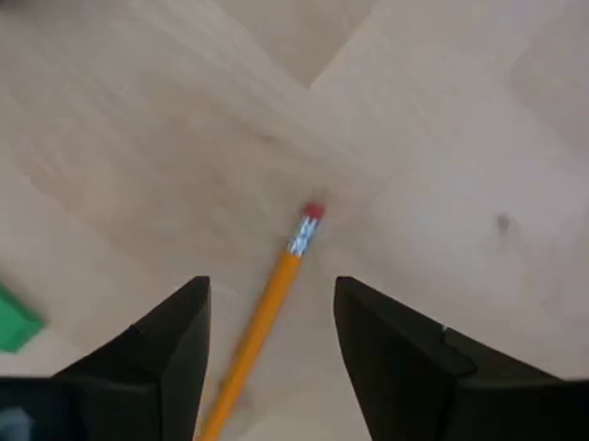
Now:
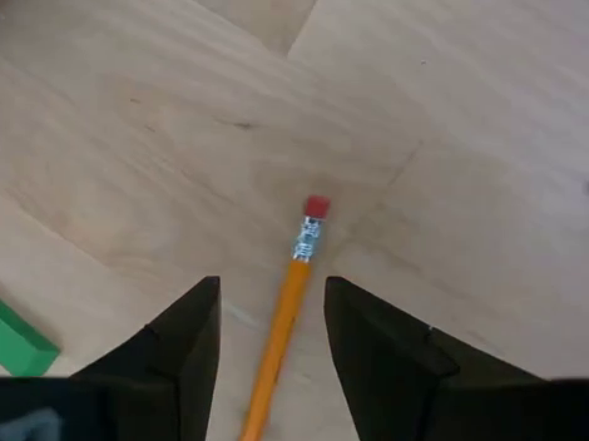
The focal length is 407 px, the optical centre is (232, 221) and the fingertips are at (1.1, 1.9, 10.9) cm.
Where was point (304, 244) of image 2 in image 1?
[300, 240]
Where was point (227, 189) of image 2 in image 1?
[240, 189]
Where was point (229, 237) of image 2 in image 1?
[233, 229]
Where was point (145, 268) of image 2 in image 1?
[150, 249]
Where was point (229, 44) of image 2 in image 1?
[264, 72]
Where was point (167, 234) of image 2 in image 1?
[176, 221]
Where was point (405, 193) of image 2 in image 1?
[382, 208]
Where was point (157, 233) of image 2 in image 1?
[167, 219]
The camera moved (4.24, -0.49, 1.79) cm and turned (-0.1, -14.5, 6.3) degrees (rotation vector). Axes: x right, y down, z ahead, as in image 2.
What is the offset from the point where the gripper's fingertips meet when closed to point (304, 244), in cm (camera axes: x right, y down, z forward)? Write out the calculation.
Same point in image 1: (300, 240)
Lens distortion: small
With the camera's turn undone = (300, 240) rotated by (0.1, 14.5, -6.3) degrees = (415, 227)
Parallax in x = 415 - 304 = 111 px
Pixels from centre = 415 - 232 = 183 px
Depth = (focal length * move right - pixels from centre * move ahead) / parallax = (407 * 4.24 - 183 * 1.79) / 111 = (1725.68 - 327.57) / 111 = 1398.11 / 111 = 12.6 cm
Right of the camera = (x - centre x) * depth / focal length = (304 - 232) * 12.6 / 407 = 2.2 cm
Down from the camera = (y - centre y) * depth / focal length = (244 - 221) * 12.6 / 407 = 0.7 cm
Offset = (right, down, depth) - fingertips = (2.2, 0.7, 12.6) - (1.1, 1.9, 10.9) = (1.1, -1.2, 1.7) cm
If I closed now, would that point be between the fingertips? no
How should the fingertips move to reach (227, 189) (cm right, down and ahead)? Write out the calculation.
Same point in image 1: (240, 189)
Lens distortion: small
With the camera's turn undone = (240, 189) rotated by (0.1, 14.5, -6.3) degrees = (342, 181)
Parallax in x = 342 - 227 = 115 px
Pixels from centre = 342 - 232 = 110 px
Depth = (focal length * move right - pixels from centre * move ahead) / parallax = (407 * 4.24 - 110 * 1.79) / 115 = (1725.68 - 196.9) / 115 = 1528.78 / 115 = 13.3 cm
Right of the camera = (x - centre x) * depth / focal length = (227 - 232) * 13.3 / 407 = -0.2 cm
Down from the camera = (y - centre y) * depth / focal length = (189 - 221) * 13.3 / 407 = -1.0 cm
Offset = (right, down, depth) - fingertips = (-0.2, -1.0, 13.3) - (1.1, 1.9, 10.9) = (-1.3, -2.9, 2.4) cm
If I closed now, would that point be between the fingertips? no
